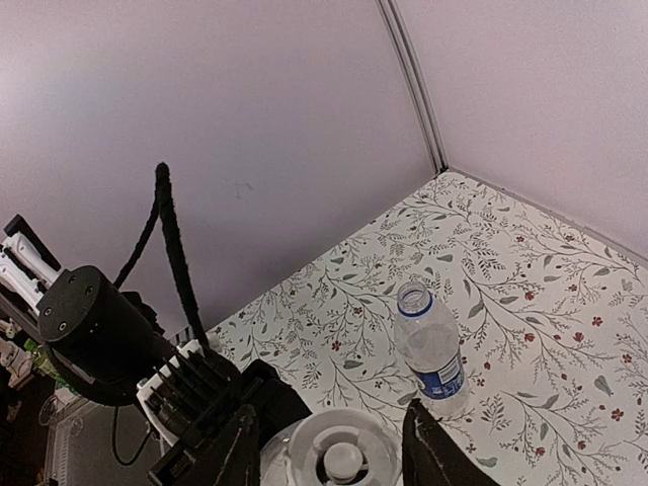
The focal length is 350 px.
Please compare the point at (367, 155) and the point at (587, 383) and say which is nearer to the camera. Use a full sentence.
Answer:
Depth-wise, of the point at (367, 155) and the point at (587, 383), the nearer is the point at (587, 383).
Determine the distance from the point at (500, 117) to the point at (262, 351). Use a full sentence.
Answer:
The straight-line distance between the point at (500, 117) and the point at (262, 351) is 24.7 inches.
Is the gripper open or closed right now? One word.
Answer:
Open
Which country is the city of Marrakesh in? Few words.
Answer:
It's in Morocco
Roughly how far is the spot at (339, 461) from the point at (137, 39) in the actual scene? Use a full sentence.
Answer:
In the real scene, the spot at (339, 461) and the point at (137, 39) are separated by 25.8 inches, point to point.
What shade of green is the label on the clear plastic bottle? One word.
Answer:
Blue
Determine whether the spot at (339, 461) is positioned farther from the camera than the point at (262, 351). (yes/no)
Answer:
No.
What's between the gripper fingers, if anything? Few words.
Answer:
A round, whitish translucent object
